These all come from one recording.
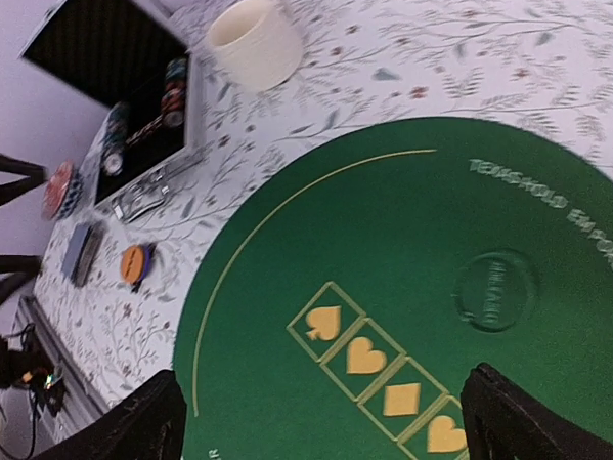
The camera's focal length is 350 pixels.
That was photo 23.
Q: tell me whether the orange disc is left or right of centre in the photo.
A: left
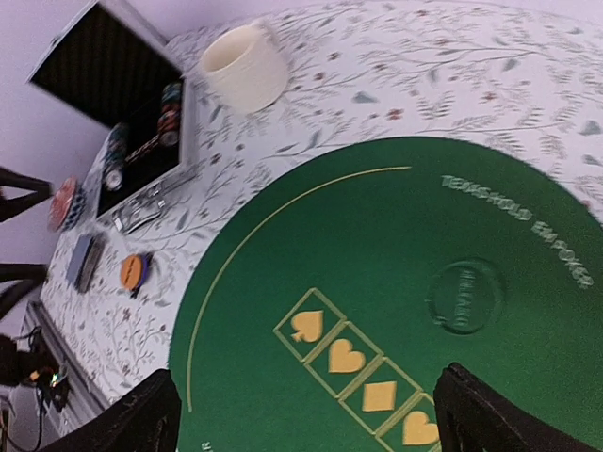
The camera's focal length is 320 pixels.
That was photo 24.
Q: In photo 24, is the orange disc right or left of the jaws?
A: left
